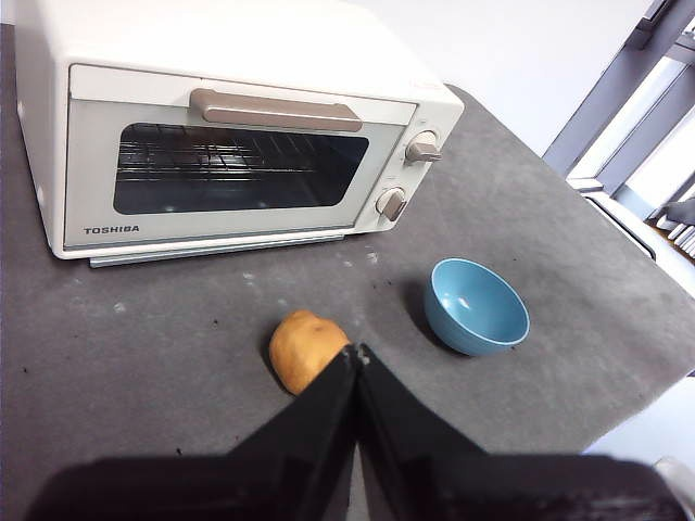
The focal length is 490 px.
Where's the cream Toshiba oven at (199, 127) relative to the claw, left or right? The cream Toshiba oven at (199, 127)? left.
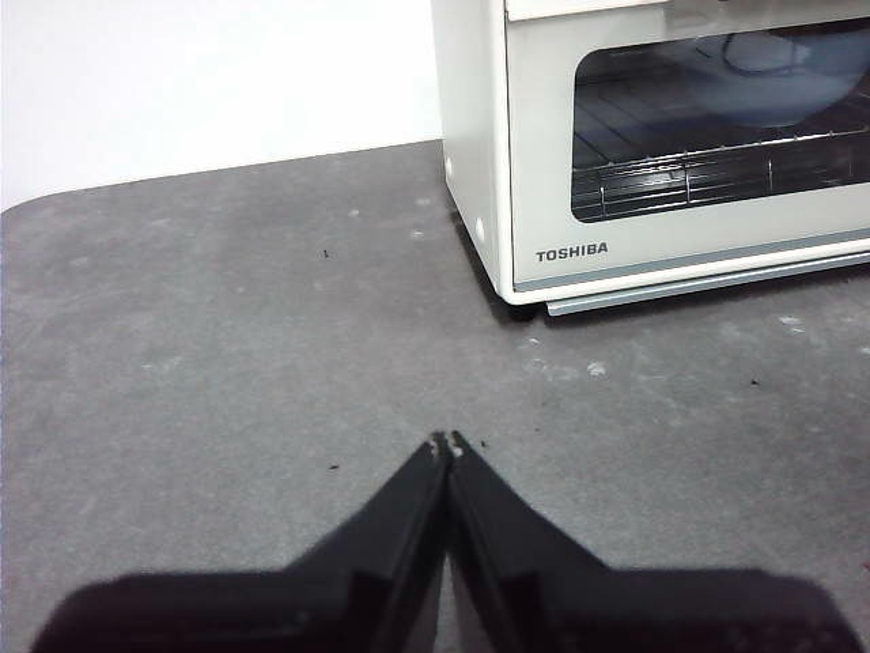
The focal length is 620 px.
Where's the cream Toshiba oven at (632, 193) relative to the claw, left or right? The cream Toshiba oven at (632, 193)? right.
